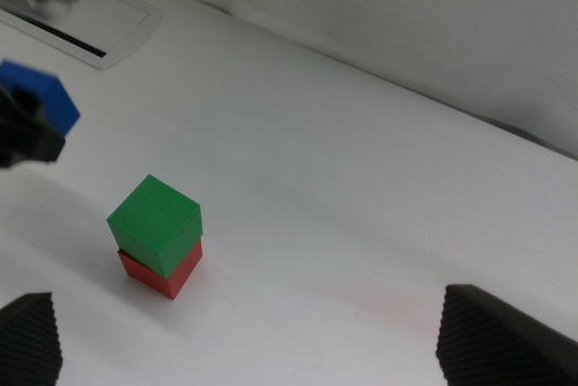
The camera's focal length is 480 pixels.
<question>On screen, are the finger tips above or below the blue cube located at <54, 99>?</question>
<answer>below</answer>
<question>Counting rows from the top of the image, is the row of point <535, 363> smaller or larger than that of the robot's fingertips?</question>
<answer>larger</answer>
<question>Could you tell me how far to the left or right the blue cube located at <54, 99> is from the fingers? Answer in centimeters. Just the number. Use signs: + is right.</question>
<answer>-14</answer>
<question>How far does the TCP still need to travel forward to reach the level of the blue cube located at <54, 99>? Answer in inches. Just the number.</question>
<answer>10</answer>
